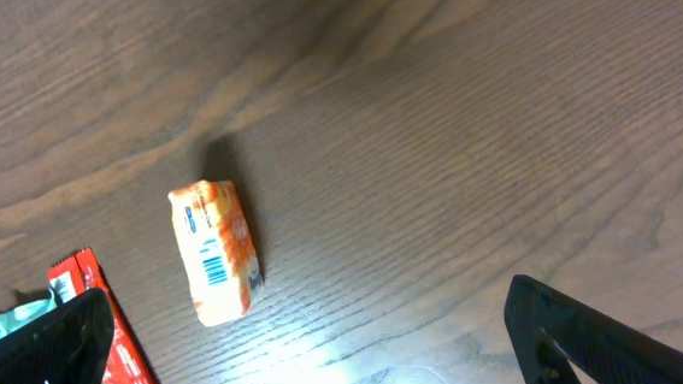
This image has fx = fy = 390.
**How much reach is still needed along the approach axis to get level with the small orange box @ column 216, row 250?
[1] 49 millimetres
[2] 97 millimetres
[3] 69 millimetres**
[2] 97 millimetres

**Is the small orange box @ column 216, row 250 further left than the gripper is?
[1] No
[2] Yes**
[2] Yes

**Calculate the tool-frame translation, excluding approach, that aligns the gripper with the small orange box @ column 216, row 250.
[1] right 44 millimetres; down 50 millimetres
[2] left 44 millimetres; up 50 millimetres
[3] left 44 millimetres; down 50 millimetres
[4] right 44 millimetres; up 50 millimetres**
[3] left 44 millimetres; down 50 millimetres

